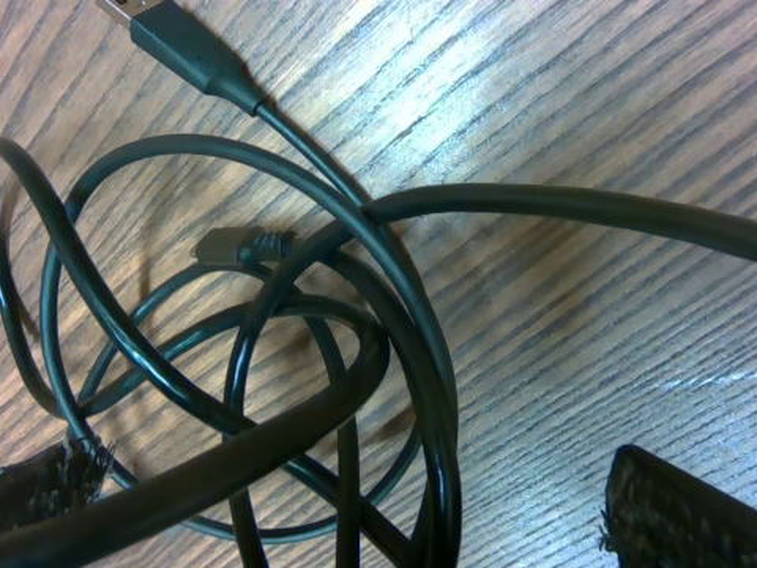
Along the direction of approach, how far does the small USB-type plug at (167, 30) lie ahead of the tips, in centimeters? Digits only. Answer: 7.8
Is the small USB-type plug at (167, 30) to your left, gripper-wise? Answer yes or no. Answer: yes
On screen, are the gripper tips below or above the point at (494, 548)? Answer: above
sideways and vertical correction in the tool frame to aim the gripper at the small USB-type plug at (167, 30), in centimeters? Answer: left 5.2 / up 7.6
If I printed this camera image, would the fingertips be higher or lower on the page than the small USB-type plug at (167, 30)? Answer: lower
